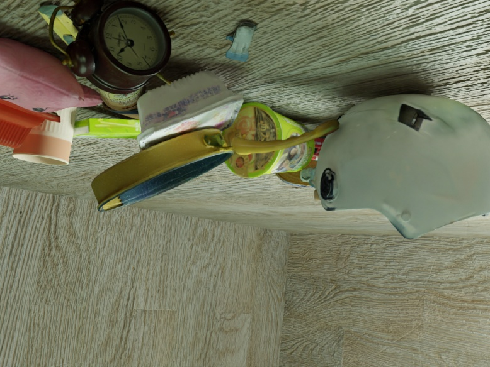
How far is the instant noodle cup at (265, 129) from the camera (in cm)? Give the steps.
Endpoints: (228, 159), (311, 158)
Physical size ~ 12.8 cm
Apparent size = sqrt((311 - 228)**2 + (159 - 158)**2) = 83 px
Focal length ~ 580 px
Distance from the camera = focal length * physical size / apparent size = 580 * 12.8 / 83 = 89.4 cm
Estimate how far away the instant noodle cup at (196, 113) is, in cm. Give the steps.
Endpoints: (139, 119), (241, 95)
Physical size ~ 13.8 cm
Apparent size = sqrt((241 - 139)**2 + (119 - 95)**2) = 105 px
Distance from the camera = focal length * physical size / apparent size = 580 * 13.8 / 105 = 76.2 cm
